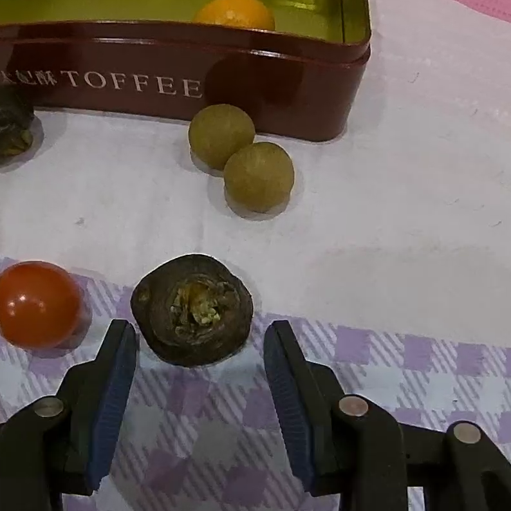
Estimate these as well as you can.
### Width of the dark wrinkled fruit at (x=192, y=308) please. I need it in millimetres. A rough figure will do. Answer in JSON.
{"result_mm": 34}

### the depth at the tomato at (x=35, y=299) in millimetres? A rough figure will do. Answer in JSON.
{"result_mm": 110}

